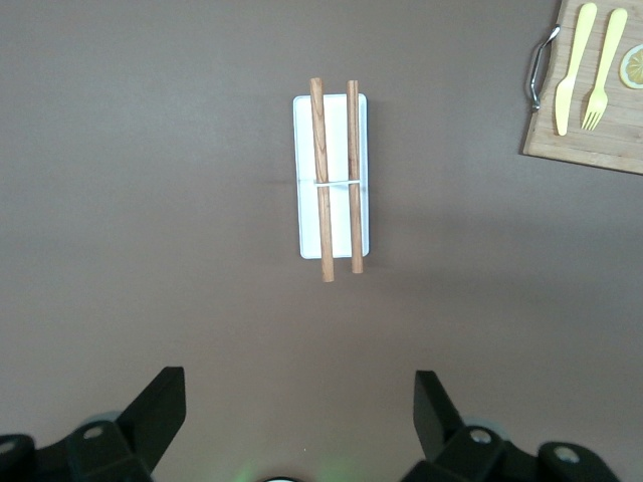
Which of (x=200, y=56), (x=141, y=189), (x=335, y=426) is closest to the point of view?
(x=200, y=56)

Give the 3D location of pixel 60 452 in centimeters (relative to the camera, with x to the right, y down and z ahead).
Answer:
(-7.1, 5.6, 10.4)

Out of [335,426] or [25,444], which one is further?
[335,426]

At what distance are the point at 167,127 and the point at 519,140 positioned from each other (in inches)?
20.74

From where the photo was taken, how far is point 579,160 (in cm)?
58.0

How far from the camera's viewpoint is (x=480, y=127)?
1.897 ft

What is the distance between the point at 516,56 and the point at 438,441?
603 millimetres

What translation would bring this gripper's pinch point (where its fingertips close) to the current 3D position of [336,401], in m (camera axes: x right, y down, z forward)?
(0.030, 0.206, 0.505)

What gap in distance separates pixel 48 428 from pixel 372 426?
0.564 meters

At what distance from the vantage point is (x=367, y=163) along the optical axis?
0.585 m

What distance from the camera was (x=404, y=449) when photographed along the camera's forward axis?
0.692 m

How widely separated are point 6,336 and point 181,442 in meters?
0.338

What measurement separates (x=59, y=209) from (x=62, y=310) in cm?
16.7

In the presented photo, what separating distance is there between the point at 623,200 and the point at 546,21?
0.973 ft

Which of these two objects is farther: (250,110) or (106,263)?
(106,263)

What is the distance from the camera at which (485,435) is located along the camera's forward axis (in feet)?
0.340

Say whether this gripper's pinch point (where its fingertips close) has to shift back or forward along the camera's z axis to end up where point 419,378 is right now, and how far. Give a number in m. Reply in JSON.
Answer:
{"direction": "back", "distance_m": 0.019}

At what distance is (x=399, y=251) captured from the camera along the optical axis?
0.616 metres

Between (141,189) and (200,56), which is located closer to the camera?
(200,56)

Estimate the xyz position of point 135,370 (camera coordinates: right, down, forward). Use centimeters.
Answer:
(-31.9, 21.0, 65.2)

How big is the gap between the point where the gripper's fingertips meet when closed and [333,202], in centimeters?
40.8

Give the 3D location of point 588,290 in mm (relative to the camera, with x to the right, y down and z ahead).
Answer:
(433, 75, 634)

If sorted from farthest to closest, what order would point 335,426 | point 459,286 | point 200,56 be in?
point 335,426 > point 459,286 > point 200,56

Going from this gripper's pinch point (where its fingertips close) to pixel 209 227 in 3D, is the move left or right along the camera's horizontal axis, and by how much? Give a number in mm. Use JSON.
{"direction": "left", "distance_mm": 168}

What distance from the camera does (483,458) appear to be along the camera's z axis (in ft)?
0.314

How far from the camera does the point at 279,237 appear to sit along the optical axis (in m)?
0.609

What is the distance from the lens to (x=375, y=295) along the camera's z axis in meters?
0.631
